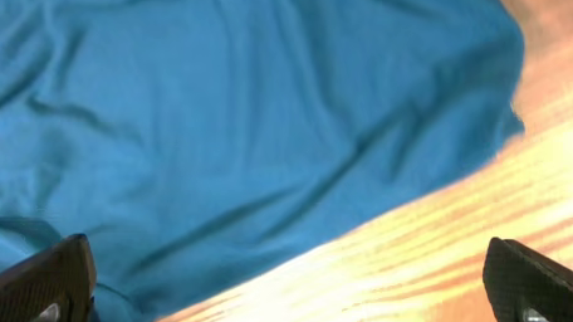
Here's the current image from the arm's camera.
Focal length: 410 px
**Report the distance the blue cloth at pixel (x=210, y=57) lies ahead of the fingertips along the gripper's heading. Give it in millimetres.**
299 millimetres

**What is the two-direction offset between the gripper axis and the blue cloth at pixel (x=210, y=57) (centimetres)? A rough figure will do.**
8 centimetres to the left, then 5 centimetres down

